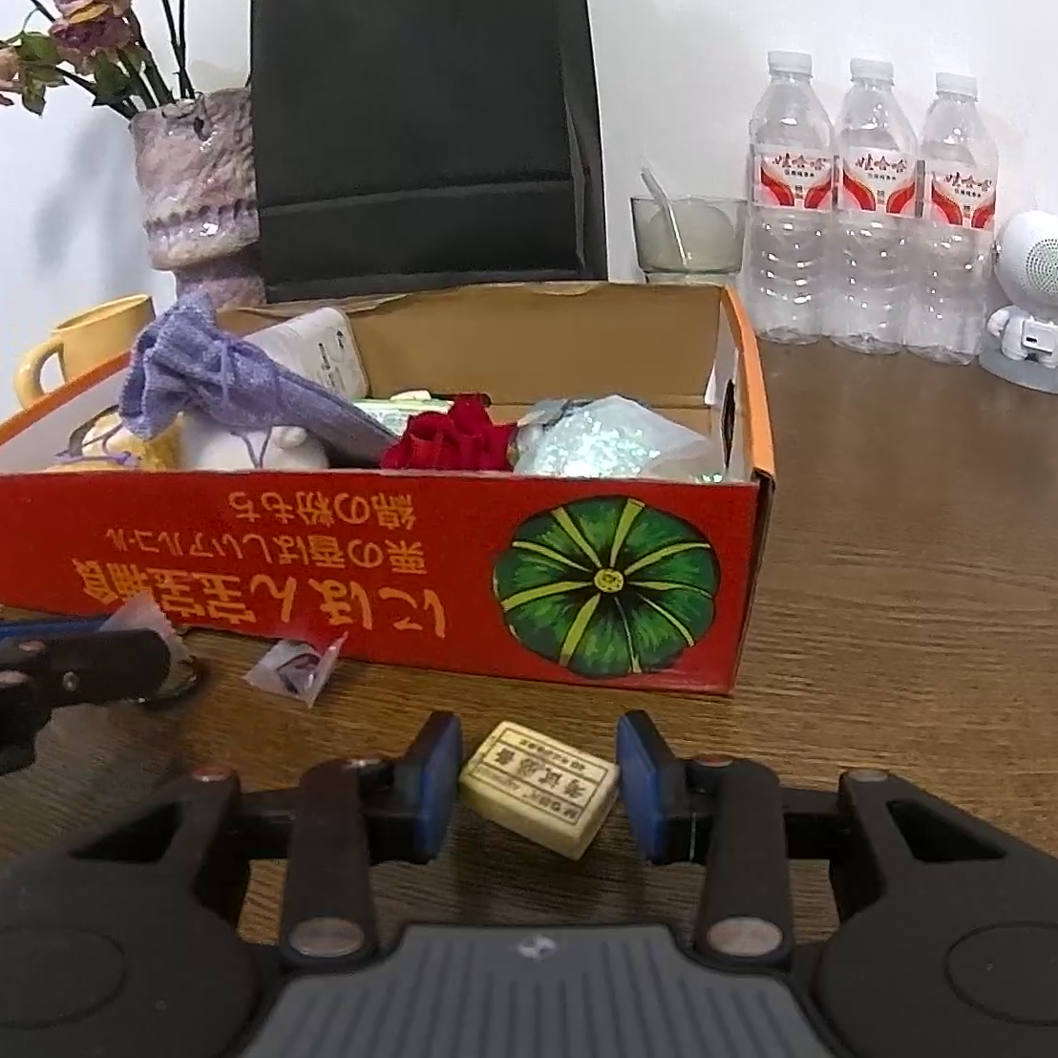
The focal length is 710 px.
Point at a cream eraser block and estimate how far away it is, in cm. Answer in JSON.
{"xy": [529, 783], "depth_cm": 13.8}
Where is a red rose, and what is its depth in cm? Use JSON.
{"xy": [460, 438], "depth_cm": 25.1}
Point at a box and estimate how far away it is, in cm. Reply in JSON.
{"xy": [641, 589], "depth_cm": 18.2}
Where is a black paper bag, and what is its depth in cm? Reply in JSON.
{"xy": [429, 124], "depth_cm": 41.4}
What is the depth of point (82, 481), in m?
0.20
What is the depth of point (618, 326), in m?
0.36
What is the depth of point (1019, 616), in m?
0.22
